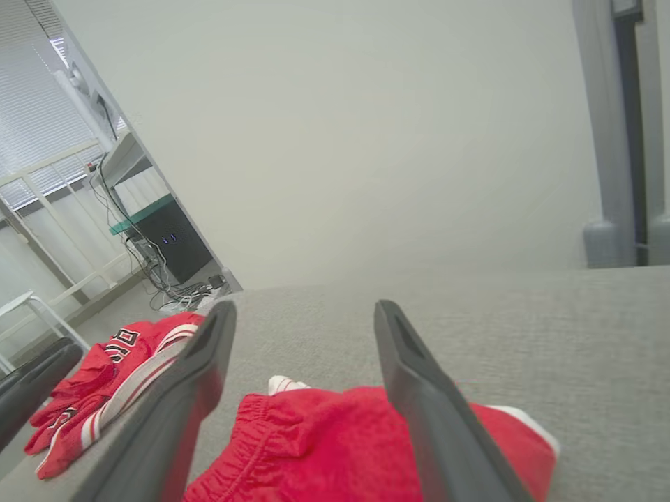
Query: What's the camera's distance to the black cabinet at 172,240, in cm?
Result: ~203.5 centimetres
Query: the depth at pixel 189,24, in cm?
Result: ~67.7 centimetres
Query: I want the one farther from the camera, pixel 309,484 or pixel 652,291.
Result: pixel 652,291
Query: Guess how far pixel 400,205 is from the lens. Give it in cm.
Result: ~67.2 centimetres
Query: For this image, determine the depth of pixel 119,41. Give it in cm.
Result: ~79.7 centimetres
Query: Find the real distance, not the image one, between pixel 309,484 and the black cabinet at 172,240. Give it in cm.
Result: ~214.2 centimetres
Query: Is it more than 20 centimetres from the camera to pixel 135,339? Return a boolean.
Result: true
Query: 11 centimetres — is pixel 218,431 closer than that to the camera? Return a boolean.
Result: false
